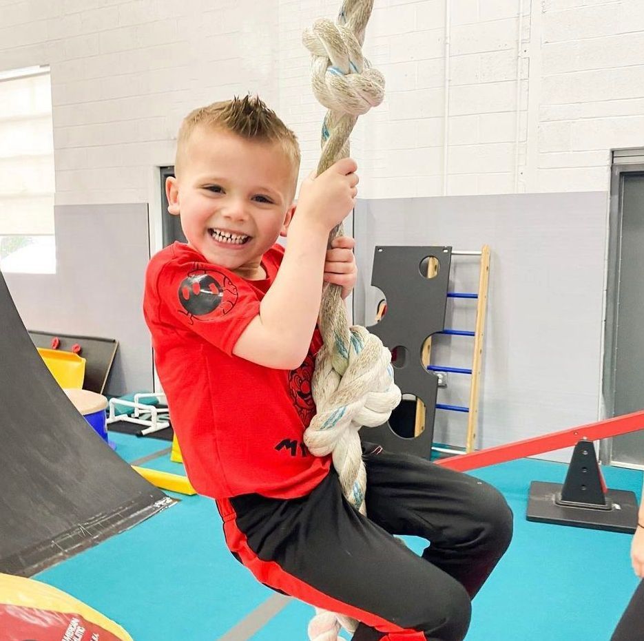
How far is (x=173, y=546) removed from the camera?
2.88m

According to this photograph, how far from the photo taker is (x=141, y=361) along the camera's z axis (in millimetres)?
5344

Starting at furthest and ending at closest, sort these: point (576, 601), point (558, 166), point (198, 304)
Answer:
point (558, 166) > point (576, 601) > point (198, 304)

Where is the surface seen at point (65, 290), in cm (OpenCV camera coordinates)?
(-224, -26, 568)

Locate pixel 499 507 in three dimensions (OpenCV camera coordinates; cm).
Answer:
(35, 37, 127)

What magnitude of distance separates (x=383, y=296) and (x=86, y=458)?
2169 mm

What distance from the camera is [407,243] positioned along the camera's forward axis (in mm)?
4242

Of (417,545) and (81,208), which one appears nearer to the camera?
(417,545)

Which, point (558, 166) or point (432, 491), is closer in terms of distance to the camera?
point (432, 491)

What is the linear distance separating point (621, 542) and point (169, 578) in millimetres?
1941

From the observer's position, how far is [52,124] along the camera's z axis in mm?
5621

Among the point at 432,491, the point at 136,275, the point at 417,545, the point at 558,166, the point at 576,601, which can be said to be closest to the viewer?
the point at 432,491

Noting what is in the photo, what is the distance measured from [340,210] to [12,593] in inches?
52.3

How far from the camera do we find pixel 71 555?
276 centimetres

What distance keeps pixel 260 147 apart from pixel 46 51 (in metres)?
5.28

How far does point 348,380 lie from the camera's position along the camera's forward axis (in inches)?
46.2

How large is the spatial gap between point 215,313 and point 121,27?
4859 millimetres

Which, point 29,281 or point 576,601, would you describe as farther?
point 29,281

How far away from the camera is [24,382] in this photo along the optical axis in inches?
117

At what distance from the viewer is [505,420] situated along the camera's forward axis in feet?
13.1

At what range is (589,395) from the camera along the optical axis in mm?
3764

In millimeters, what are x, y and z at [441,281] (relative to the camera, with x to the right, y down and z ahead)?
(726, -238, 3936)

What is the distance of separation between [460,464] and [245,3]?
11.6 feet
